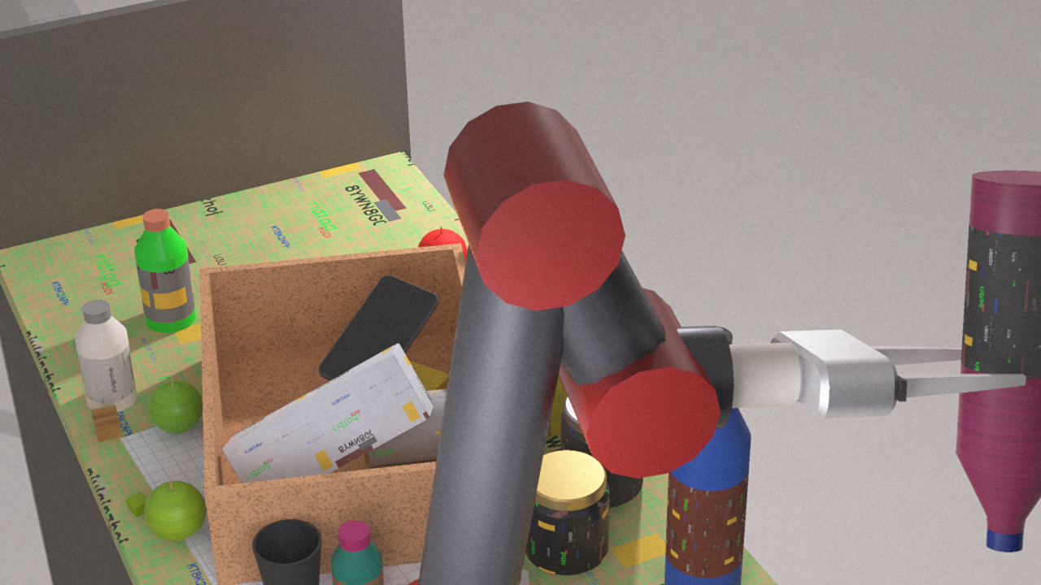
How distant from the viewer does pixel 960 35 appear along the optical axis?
4921mm

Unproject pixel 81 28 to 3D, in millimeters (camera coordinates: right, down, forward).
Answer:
(-538, -324, 2254)

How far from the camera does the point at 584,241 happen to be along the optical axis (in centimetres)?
127.1

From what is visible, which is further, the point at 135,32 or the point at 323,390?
the point at 135,32

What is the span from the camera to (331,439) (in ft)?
6.117

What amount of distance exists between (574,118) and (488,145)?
3.299 m

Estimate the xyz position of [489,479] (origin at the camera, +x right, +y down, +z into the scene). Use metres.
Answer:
(-0.024, 0.142, 1.395)

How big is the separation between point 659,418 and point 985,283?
292 millimetres

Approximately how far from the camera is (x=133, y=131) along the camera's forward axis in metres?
2.357

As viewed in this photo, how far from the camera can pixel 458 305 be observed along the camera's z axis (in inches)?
83.67

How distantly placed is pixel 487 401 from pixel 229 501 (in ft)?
1.659

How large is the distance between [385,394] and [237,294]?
1.084ft

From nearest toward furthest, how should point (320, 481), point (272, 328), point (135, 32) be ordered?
1. point (320, 481)
2. point (272, 328)
3. point (135, 32)

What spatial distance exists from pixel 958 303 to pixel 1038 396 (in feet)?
8.092

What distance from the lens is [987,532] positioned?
153.4 cm

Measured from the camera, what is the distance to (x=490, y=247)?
125.6cm

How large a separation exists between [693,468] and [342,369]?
0.451m

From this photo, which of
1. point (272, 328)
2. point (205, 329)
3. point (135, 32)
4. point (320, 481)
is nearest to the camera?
point (320, 481)

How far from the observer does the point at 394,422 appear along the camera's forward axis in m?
1.861

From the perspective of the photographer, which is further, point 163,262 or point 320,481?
point 163,262

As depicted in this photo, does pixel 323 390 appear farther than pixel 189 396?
No

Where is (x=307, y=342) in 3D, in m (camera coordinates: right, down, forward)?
(-0.250, 0.059, 2.161)

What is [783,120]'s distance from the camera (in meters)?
4.548
